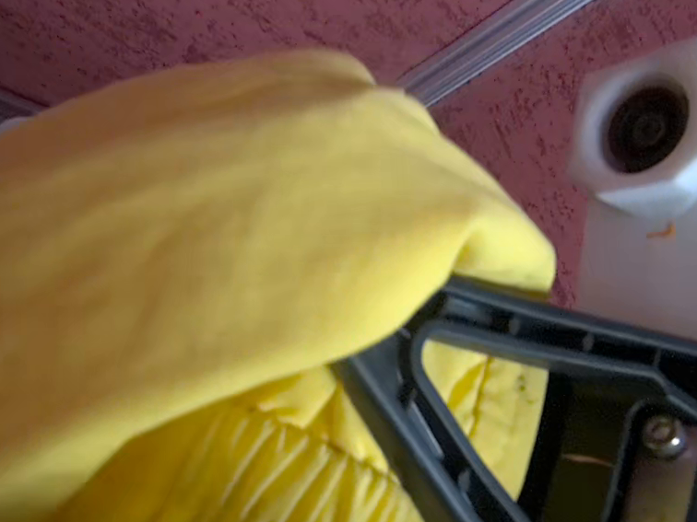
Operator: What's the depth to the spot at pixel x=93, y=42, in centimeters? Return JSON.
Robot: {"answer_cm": 53.6}
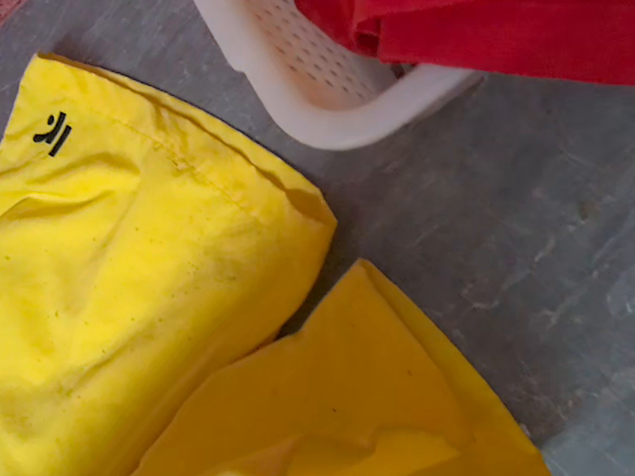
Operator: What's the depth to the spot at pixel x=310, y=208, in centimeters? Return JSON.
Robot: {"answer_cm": 30.5}
